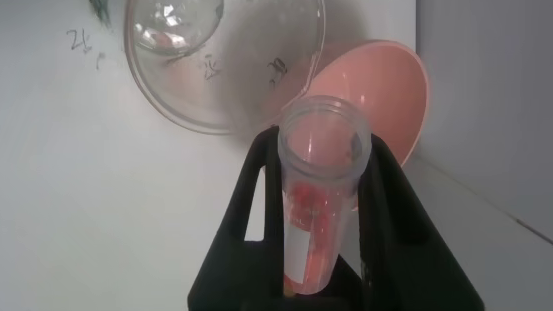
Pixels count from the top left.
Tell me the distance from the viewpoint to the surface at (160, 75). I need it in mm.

around 218 millimetres

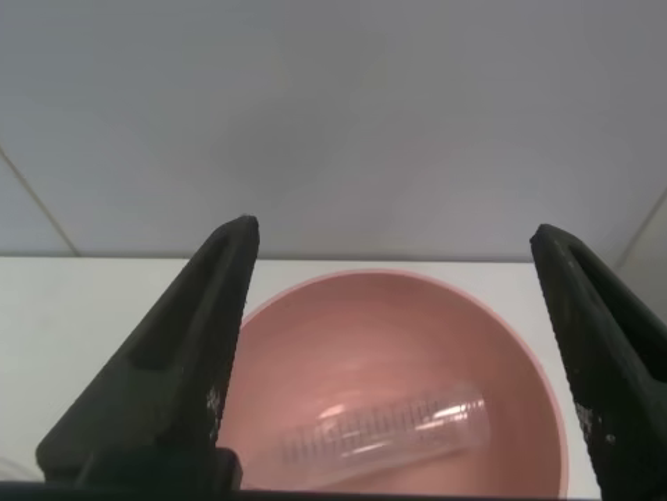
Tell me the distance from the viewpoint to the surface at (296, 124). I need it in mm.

around 245 millimetres

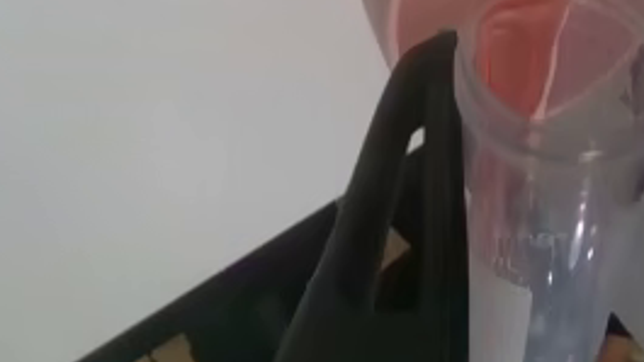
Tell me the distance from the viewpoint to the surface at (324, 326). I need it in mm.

around 82 millimetres

